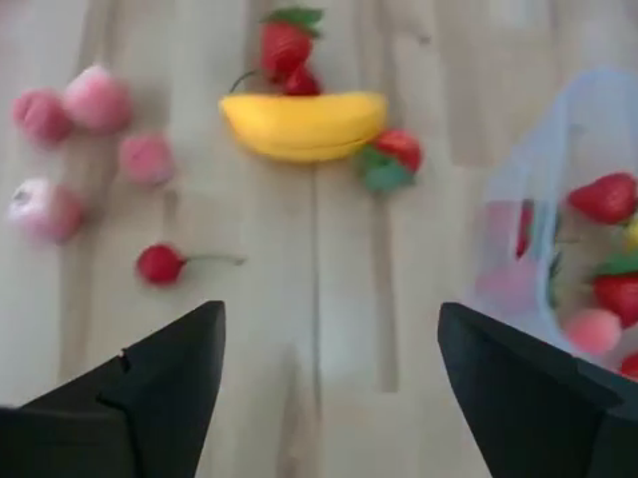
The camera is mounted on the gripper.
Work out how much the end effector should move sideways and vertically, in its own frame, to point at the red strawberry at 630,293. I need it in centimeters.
17.3 centimeters to the right; 4.9 centimeters down

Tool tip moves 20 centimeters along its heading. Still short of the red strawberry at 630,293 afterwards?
no

